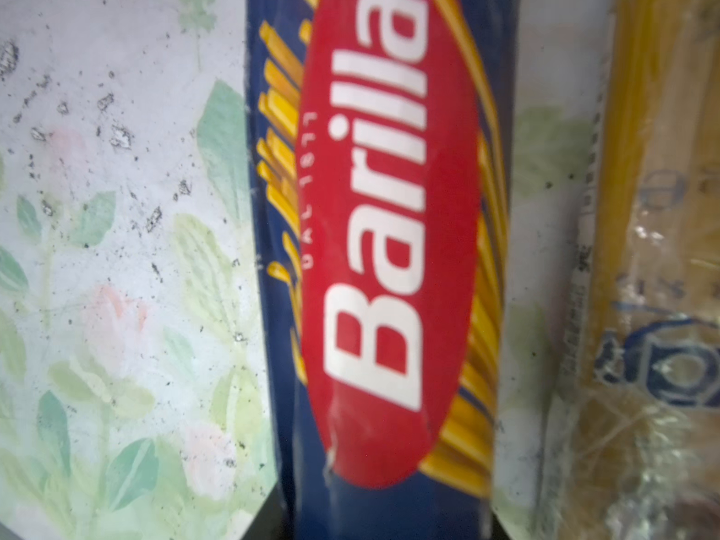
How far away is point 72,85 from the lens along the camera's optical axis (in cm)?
15.0

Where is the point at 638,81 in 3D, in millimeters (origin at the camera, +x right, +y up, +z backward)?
(72, 45, -79)

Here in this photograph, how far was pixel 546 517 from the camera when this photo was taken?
10.2 centimetres

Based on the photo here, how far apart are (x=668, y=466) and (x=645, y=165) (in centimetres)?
7.6

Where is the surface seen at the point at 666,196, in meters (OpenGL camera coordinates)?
(0.078, 0.017, -0.076)

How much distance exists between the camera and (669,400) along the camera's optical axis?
7.7 centimetres

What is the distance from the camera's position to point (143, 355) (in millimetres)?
157

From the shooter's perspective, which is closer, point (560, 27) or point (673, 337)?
point (673, 337)

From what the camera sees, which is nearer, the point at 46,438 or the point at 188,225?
the point at 188,225

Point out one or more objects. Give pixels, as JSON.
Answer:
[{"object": "Barilla pack", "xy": [385, 260]}]

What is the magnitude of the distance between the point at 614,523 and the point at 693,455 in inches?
1.12

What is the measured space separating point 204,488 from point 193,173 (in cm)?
14.5

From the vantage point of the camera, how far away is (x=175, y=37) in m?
0.136

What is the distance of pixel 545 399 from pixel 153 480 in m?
0.197

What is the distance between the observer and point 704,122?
2.82 inches

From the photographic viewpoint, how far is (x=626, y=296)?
81 millimetres

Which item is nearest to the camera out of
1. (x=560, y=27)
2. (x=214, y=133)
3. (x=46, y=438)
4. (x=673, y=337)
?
(x=673, y=337)

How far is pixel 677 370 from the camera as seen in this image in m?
0.076
